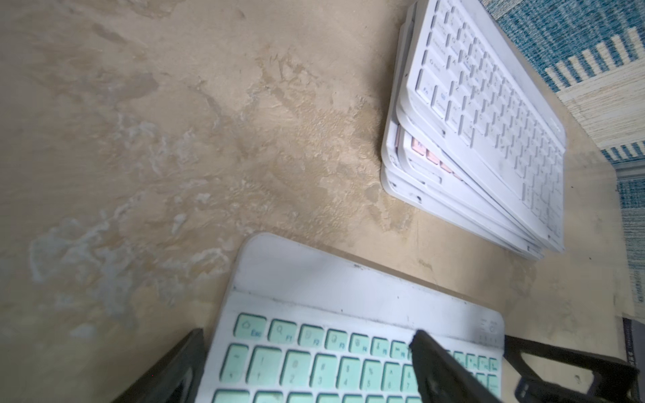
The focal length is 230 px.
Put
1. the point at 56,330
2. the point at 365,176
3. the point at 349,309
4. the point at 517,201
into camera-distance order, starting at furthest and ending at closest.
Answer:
the point at 517,201, the point at 365,176, the point at 349,309, the point at 56,330

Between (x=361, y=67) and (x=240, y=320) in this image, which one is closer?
(x=240, y=320)

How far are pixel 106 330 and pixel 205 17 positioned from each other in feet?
0.431

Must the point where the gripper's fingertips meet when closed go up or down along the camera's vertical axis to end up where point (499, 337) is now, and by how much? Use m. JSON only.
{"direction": "down", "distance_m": 0.062}

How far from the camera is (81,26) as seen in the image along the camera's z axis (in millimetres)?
87

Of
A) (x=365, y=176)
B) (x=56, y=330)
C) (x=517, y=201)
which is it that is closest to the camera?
(x=56, y=330)

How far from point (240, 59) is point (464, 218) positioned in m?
0.196

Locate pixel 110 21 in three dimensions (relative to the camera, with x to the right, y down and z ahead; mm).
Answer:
(-82, -66, 92)

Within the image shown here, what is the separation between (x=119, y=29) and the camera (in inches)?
3.65

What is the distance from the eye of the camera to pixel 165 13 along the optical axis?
10.1 cm

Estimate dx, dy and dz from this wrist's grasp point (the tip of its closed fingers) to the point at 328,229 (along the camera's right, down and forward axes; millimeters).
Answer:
(9, -32, 36)

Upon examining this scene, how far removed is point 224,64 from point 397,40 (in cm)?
13.5

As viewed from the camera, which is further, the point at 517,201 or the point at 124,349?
the point at 517,201

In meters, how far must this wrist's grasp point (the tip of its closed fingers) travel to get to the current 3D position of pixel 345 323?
0.035

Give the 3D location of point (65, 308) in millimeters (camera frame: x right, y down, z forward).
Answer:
(-84, 36, 77)

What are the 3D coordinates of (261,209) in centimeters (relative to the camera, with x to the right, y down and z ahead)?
(-2.6, 0.6, 11.4)

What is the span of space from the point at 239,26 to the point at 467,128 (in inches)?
6.63

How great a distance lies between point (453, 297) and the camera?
16.7 centimetres

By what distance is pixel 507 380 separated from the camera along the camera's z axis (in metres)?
0.190

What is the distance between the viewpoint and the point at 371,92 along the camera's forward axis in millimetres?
156

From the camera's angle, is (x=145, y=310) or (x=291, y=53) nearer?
(x=145, y=310)

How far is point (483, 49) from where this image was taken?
19.4cm

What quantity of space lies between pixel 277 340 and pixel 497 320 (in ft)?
0.647

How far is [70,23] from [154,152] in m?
0.053

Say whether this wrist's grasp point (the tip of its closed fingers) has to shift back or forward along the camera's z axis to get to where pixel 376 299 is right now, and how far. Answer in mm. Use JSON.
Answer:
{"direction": "forward", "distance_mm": 39}

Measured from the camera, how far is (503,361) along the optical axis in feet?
0.625

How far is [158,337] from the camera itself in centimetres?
8.6
